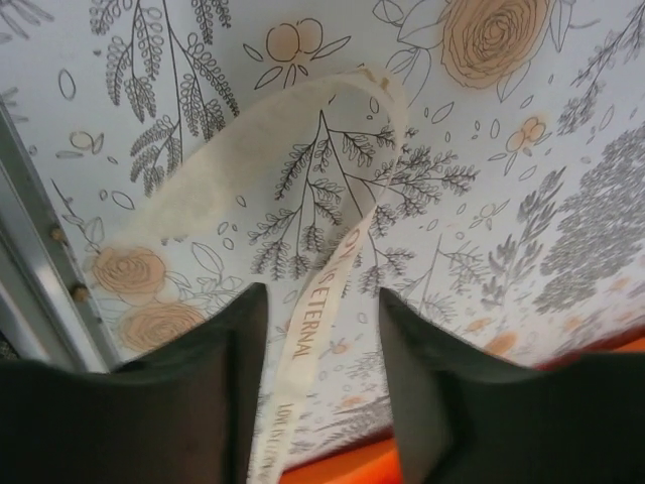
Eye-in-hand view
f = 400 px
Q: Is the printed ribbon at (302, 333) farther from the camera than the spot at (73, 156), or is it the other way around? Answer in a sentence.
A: Of the printed ribbon at (302, 333) and the spot at (73, 156), the one sitting further away is the printed ribbon at (302, 333).
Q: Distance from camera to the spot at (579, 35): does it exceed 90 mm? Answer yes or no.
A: Yes.
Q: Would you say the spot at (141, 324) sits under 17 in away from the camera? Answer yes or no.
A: Yes.
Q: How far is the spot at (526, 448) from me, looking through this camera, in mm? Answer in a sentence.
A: The distance between the lens and the spot at (526, 448) is 46 mm.
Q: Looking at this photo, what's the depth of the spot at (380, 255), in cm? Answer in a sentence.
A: The distance from the camera to the spot at (380, 255) is 19.2 cm.
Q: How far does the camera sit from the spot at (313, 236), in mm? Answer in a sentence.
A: Measured from the camera, the spot at (313, 236) is 171 mm away.
